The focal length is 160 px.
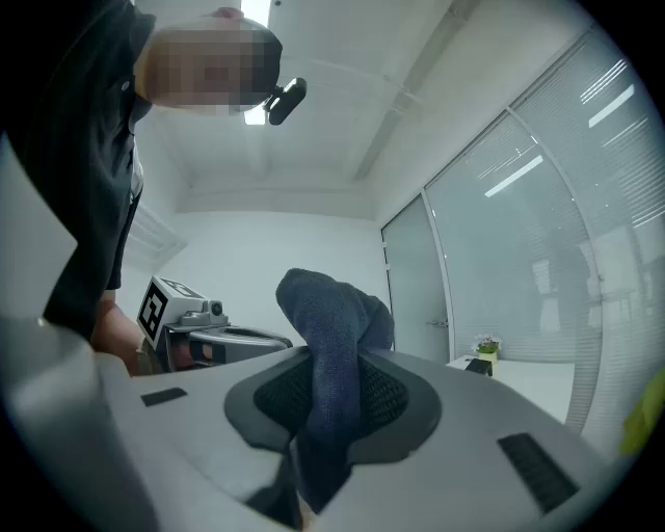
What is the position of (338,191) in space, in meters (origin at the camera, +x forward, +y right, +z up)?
(2.397, 0.078, 1.194)

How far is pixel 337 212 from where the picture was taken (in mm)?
2263

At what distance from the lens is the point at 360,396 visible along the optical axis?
79mm

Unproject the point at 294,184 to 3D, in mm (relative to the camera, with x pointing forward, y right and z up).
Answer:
(2295, -617, 1289)

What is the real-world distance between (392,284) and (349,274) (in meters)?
0.593

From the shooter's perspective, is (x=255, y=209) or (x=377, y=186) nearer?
(x=255, y=209)

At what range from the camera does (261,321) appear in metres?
1.685

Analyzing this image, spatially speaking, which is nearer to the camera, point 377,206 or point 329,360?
point 329,360

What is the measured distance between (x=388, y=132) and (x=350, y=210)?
1.319 meters

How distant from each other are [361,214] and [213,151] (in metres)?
2.538

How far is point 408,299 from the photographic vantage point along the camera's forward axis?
5.533 feet

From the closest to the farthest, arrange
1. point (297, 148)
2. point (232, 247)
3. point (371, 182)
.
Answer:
1. point (232, 247)
2. point (297, 148)
3. point (371, 182)

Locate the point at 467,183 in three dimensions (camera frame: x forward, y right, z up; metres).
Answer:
(0.931, 1.054, 0.648)

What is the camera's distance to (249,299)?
67.88 inches

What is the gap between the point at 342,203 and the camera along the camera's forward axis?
2.338 meters

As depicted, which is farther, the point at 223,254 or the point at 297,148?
the point at 297,148

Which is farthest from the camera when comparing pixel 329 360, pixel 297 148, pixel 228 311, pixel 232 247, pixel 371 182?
pixel 371 182

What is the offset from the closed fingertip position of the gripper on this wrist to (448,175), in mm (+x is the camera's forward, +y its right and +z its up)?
(990, 1028, 857)

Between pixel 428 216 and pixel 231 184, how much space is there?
9.216ft

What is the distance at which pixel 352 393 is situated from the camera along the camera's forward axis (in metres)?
0.077

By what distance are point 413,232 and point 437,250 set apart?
430 mm

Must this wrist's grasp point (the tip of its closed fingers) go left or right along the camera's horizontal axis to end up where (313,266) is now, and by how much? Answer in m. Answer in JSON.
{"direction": "left", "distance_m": 0.247}

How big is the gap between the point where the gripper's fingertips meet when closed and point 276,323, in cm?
184.3

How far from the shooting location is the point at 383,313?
4.42 inches

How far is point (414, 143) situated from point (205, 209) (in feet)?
9.749

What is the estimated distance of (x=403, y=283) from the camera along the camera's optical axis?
1.788 meters

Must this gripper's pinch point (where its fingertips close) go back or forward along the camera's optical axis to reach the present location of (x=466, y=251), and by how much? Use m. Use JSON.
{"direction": "forward", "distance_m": 0.906}
